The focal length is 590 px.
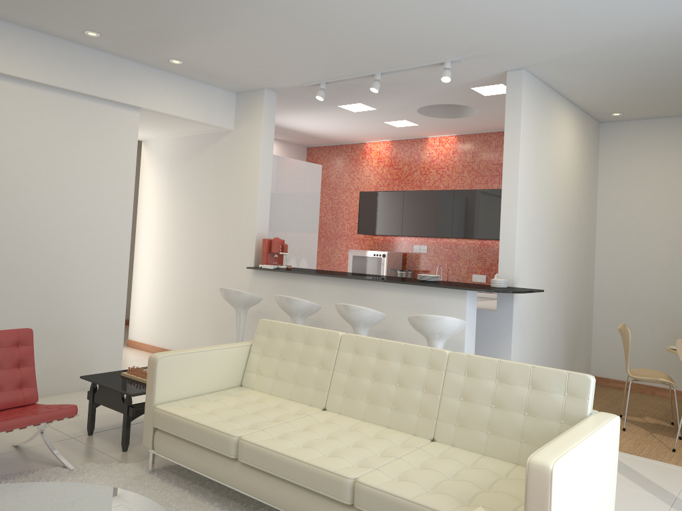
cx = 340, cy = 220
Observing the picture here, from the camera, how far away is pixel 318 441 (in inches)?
124

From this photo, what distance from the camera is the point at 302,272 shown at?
5860 millimetres

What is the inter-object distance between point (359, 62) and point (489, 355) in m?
2.94

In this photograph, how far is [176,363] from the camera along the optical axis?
379 centimetres

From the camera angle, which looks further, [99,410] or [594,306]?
[594,306]

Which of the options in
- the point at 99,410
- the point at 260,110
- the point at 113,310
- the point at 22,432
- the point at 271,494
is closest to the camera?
the point at 271,494

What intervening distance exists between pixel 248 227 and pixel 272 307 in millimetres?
945

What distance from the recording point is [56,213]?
532cm

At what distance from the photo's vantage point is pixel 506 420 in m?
3.05

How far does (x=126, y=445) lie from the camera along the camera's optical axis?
13.3 ft

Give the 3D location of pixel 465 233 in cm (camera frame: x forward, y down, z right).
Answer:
(792, 18, 168)

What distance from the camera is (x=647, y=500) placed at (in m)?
3.72

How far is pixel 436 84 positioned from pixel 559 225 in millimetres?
1952

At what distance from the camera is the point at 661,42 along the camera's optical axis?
4552 millimetres

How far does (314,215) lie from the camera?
24.6ft

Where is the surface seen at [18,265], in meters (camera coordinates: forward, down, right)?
(5.06, 0.39, -2.77)

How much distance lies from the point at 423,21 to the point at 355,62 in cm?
117

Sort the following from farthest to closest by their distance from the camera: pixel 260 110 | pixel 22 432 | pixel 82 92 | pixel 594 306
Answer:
pixel 594 306, pixel 260 110, pixel 82 92, pixel 22 432

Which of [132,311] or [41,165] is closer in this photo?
[41,165]

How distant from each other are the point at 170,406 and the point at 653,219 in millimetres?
5773

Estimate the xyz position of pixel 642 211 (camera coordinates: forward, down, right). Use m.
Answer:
(6.91, -0.11, 3.53)

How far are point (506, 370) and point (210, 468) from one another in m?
1.72

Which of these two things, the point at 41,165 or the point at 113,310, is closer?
the point at 41,165
